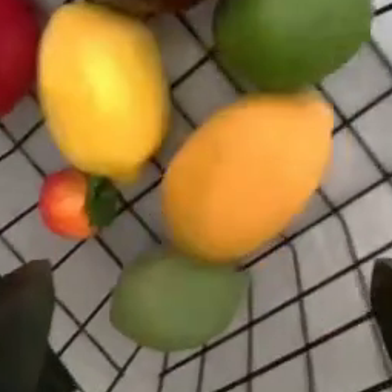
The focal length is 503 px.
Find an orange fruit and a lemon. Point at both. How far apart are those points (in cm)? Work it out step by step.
Orange fruit: at (246, 172), depth ~ 17.1 cm
Lemon: at (103, 85), depth ~ 18.1 cm
Difference across the image ~ 5.9 cm
Depth difference = 18.1 - 17.1 = 1.0 cm
Total distance = sqrt(difference across the image**2 + depth difference**2) = sqrt(5.9**2 + 1.0**2) = 6.0 cm
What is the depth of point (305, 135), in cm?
16.9
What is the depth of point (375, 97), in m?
0.202
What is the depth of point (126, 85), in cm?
18.2
